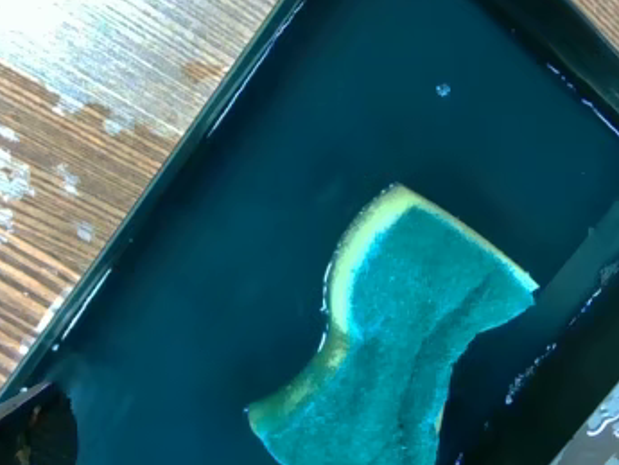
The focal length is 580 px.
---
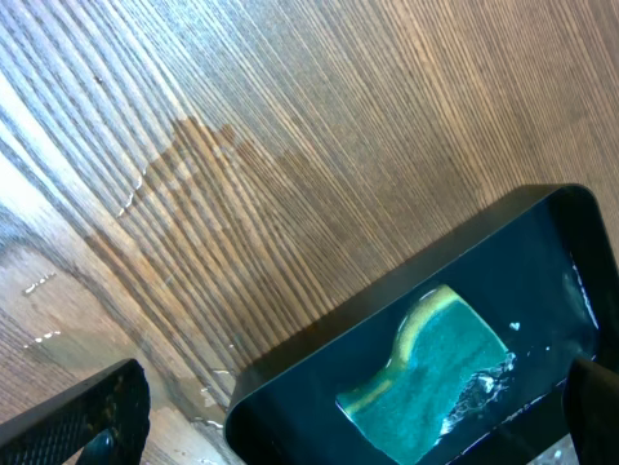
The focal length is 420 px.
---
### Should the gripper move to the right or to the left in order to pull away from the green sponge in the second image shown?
left

